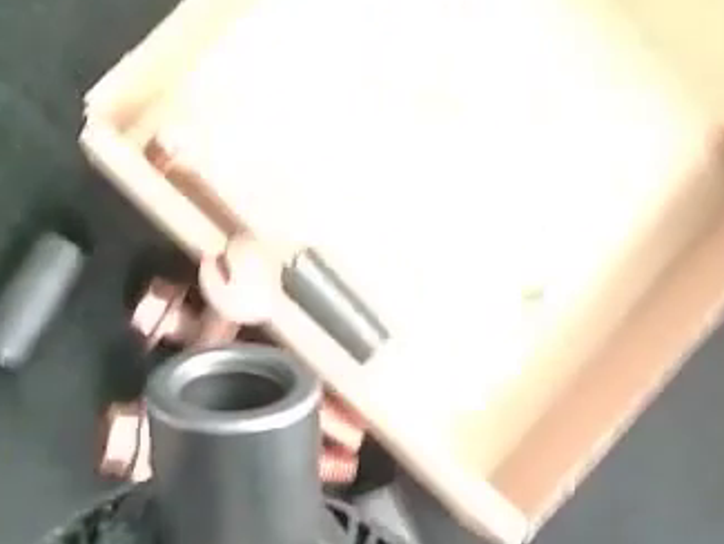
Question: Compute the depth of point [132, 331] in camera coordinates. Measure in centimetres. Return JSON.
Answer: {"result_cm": 28.1}

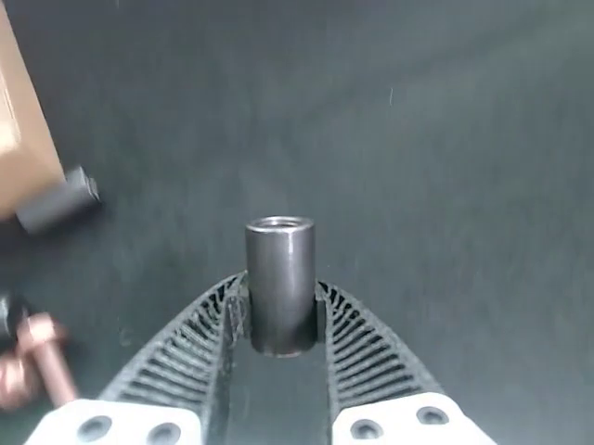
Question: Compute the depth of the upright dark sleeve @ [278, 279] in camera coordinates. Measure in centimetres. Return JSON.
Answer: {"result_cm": 11.5}

